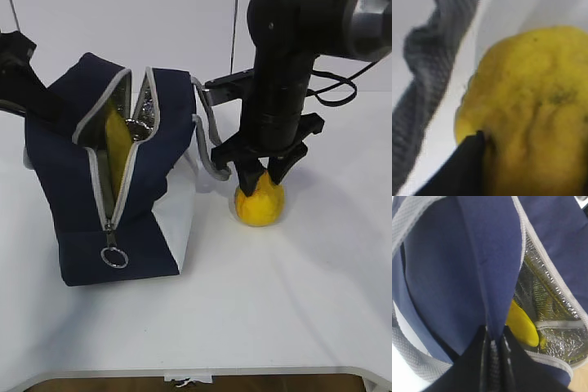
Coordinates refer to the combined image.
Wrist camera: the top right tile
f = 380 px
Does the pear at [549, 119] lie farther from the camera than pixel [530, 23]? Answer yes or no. No
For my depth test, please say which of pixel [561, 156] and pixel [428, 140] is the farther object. Pixel [428, 140]
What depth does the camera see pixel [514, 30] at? Roughly 0.175 m
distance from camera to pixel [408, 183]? Roughly 0.205 m
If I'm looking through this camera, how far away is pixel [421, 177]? Roughly 0.203 m
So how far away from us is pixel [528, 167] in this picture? Roughly 0.104 m
